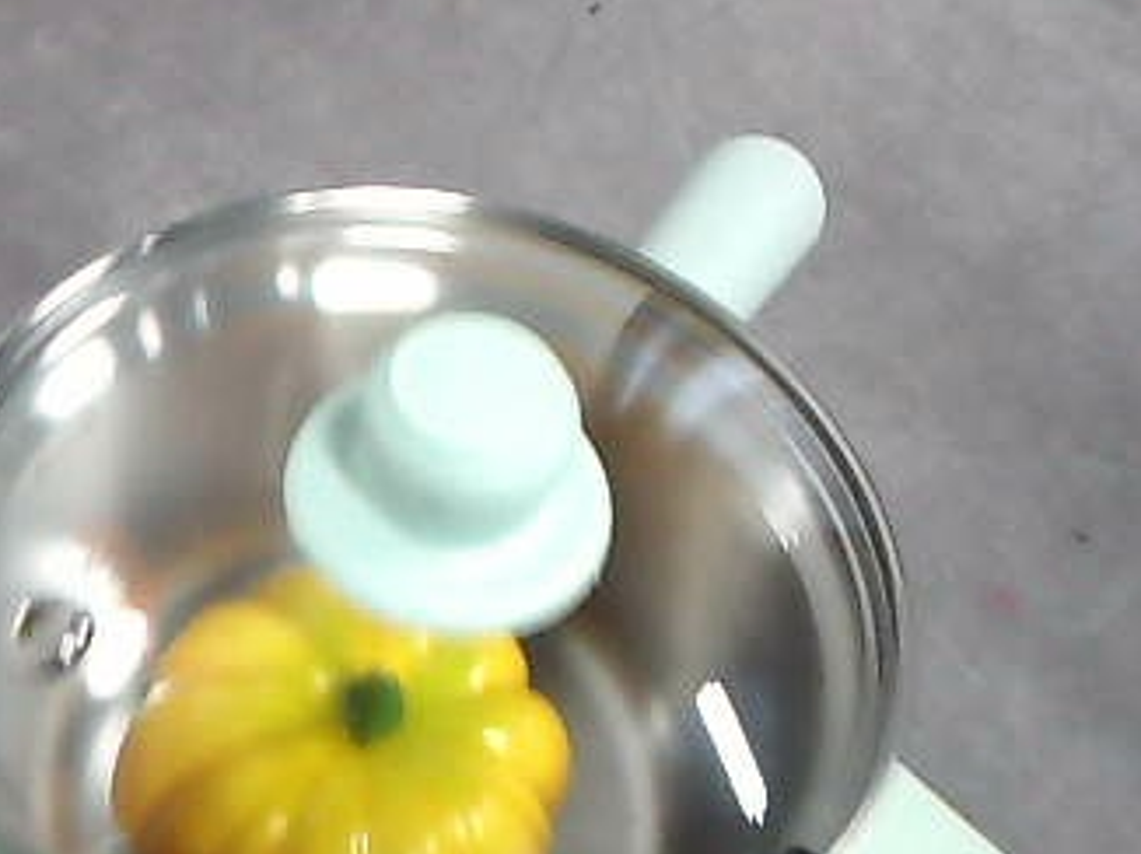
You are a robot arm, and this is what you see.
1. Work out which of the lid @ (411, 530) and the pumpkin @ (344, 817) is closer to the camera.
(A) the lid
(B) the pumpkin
(A)
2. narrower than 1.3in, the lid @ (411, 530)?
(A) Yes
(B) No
(B)
